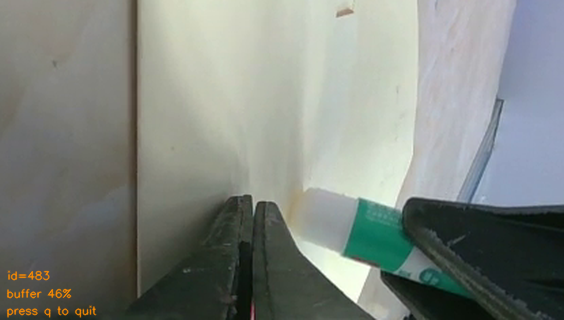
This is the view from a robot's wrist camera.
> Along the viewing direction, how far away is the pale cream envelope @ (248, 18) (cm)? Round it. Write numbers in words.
thirteen centimetres
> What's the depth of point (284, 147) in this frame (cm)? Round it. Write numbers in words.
seventeen centimetres
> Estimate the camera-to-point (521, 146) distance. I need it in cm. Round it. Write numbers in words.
eighty-three centimetres
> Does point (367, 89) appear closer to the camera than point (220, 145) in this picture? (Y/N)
N
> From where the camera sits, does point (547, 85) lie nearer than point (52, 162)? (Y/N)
N
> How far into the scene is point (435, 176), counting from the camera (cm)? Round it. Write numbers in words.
forty-six centimetres
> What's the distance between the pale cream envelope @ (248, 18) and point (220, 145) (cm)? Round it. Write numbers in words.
three centimetres
